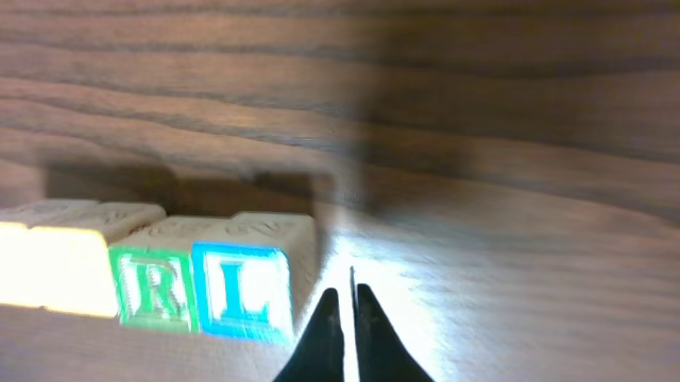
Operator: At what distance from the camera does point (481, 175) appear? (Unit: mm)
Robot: Approximately 109 mm.
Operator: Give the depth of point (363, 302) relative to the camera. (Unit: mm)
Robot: 81 mm, roughly.
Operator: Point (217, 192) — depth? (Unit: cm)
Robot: I'd estimate 12.9 cm.
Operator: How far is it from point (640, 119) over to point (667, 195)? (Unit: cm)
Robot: About 2.4 cm apart.
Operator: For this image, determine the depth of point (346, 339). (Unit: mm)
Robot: 132 mm.
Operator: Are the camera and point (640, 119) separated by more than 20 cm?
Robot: nope
